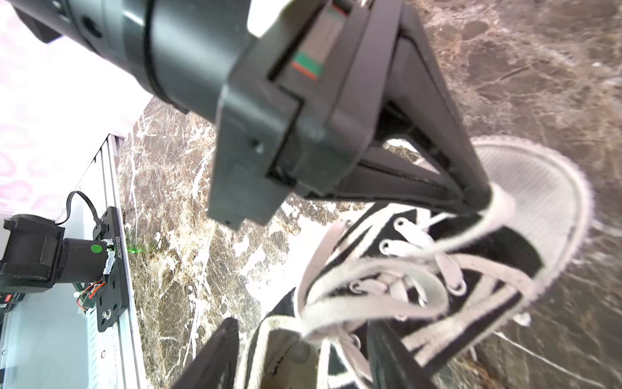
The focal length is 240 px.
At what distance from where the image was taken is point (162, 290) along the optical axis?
12.40 inches

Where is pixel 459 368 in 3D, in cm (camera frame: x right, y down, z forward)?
(9.0, 9.8, 15.0)

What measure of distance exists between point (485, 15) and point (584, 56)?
2.79 inches

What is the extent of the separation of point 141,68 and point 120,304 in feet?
1.304

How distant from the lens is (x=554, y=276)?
0.385 ft

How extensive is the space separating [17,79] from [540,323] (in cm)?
77.8

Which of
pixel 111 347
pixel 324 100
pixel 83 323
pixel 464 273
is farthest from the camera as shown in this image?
pixel 83 323

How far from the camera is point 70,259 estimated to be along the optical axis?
33.9 centimetres

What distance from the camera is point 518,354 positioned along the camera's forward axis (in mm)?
139

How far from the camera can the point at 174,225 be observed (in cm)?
33.8

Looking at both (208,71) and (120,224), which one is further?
(120,224)

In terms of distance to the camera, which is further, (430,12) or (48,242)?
(48,242)

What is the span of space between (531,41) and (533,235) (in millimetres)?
140

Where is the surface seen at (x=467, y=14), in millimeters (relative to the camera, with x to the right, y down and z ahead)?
(127, -138, 201)

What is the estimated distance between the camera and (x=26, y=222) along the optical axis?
0.984 feet

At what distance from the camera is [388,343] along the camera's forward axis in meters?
0.077

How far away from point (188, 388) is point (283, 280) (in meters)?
0.169

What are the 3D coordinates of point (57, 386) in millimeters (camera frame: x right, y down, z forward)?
(-429, 303, 390)

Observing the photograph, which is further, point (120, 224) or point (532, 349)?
point (120, 224)

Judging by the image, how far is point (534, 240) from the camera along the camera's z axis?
0.117 meters

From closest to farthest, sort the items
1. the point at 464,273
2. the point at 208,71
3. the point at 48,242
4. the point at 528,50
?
the point at 208,71
the point at 464,273
the point at 528,50
the point at 48,242

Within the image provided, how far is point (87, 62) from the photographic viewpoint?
1.517 feet

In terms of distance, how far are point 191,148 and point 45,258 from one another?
0.235 meters
